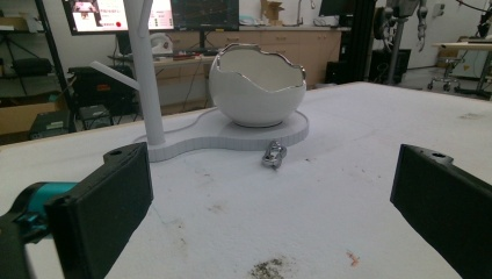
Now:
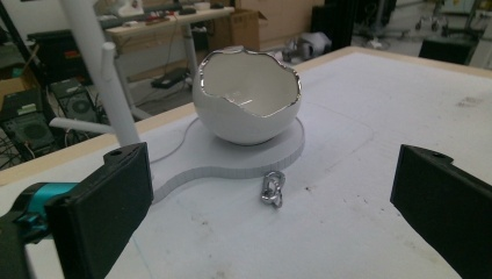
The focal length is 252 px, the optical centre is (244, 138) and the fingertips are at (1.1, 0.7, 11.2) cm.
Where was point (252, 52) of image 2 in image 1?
[264, 52]
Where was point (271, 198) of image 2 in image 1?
[272, 161]
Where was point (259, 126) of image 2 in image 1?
[266, 103]
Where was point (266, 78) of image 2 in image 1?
[275, 74]
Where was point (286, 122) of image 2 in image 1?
[290, 105]
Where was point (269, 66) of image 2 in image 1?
[278, 64]
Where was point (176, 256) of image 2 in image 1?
[177, 193]
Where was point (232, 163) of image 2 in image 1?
[239, 136]
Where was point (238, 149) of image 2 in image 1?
[246, 129]
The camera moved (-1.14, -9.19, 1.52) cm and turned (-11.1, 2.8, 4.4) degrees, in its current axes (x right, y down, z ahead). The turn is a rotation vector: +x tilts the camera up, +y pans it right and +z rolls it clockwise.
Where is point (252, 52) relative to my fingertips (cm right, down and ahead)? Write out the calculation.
Same point in image 1: (264, 52)
Lens distortion: small
With the camera's turn undone = (264, 52) rotated by (11.1, -2.8, -4.4) degrees = (244, -8)
Disparity in y = -8 - 52 = -60 px
Pixels from centre = -8 - 138 = -146 px
Depth = (focal length × move down - pixels from centre × move ahead) / disparity = (252 × (-9.19) - (-146) × 1.52) / (-60) = (-2315.88 - (-221.92)) / (-60) = -2093.96 / (-60) = 34.9 cm
Right of the camera = (x - centre x) × depth / focal length = (252 - 244) × 34.9 / 252 = 1.1 cm
Down from the camera = (y - centre y) × depth / focal length = (52 - 138) × 34.9 / 252 = -11.9 cm
Offset = (right, down, depth) - fingertips = (1.1, -11.9, 34.9) - (1.1, 0.7, 11.2) = (0.0, -12.6, 23.7) cm
Would closing now pinch that exact spot? no
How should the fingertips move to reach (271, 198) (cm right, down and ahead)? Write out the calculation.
Same point in image 1: (272, 161)
Lens distortion: small
With the camera's turn undone = (272, 161) rotated by (11.1, -2.8, -4.4) degrees = (259, 110)
Disparity in y = 110 - 198 = -88 px
Pixels from centre = 110 - 138 = -28 px
Depth = (focal length × move down - pixels from centre × move ahead) / disparity = (252 × (-9.19) - (-28) × 1.52) / (-88) = (-2315.88 - (-42.56)) / (-88) = -2273.32 / (-88) = 25.8 cm
Right of the camera = (x - centre x) × depth / focal length = (271 - 244) × 25.8 / 252 = 2.8 cm
Down from the camera = (y - centre y) × depth / focal length = (198 - 138) × 25.8 / 252 = 6.1 cm
Offset = (right, down, depth) - fingertips = (2.8, 6.1, 25.8) - (1.1, 0.7, 11.2) = (1.7, 5.4, 14.6) cm
Would closing now pinch that exact spot? no
